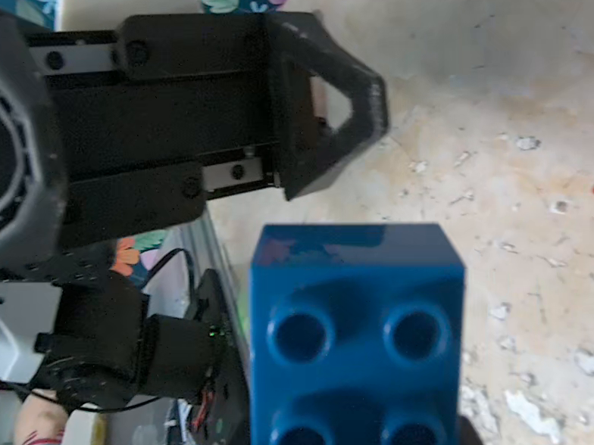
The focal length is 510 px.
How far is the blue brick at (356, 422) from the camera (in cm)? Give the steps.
Actual size ≈ 2.9 cm
Edge pixels: (251, 422), (456, 422)
Size in pixels = 456 − 251 = 205 px
Distance from the camera = focal length × actual size ÷ size in pixels = 510 × 2.9 ÷ 205 = 7.2 cm
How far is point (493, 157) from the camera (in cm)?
27.2
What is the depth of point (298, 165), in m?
0.176
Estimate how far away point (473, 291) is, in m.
0.255
